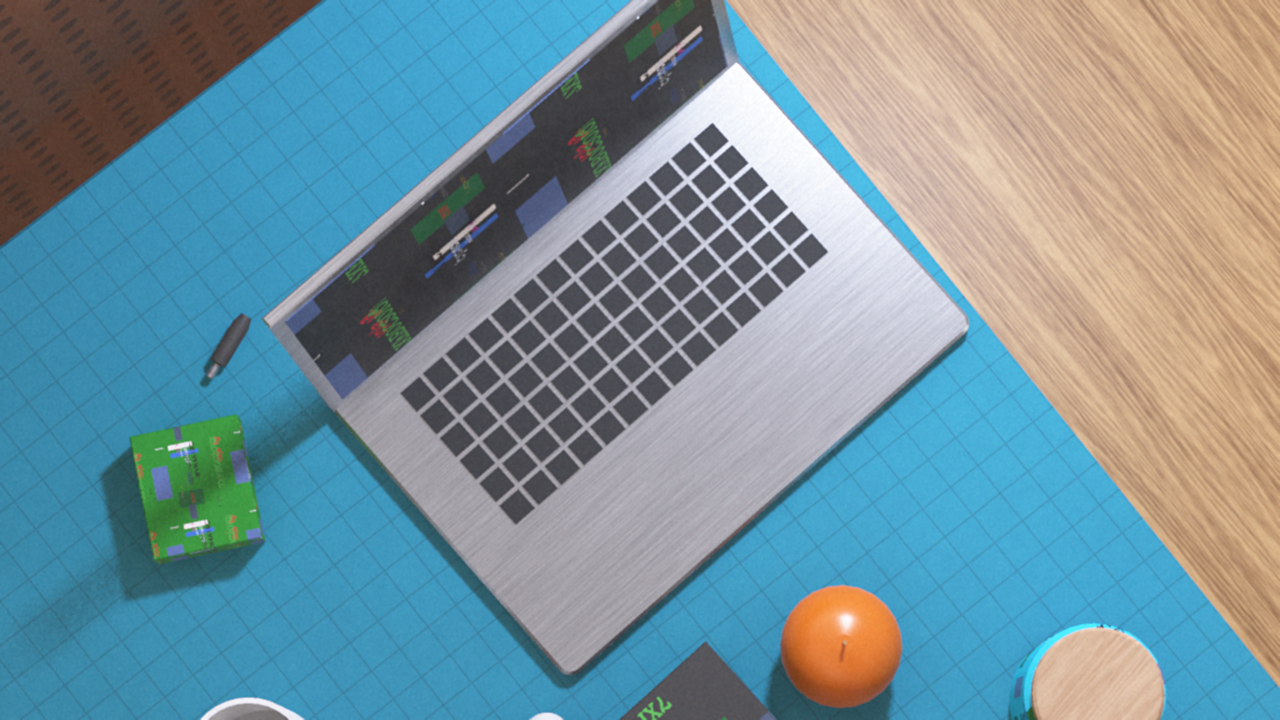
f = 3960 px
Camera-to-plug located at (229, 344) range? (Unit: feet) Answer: 8.2 ft
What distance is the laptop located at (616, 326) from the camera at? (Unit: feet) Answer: 8.2 ft
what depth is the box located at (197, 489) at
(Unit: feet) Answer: 8.1 ft
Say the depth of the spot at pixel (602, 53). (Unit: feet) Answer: 7.7 ft
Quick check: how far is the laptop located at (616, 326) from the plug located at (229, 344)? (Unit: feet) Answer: 0.8 ft
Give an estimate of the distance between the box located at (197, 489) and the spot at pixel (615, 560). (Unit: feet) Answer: 0.9 ft
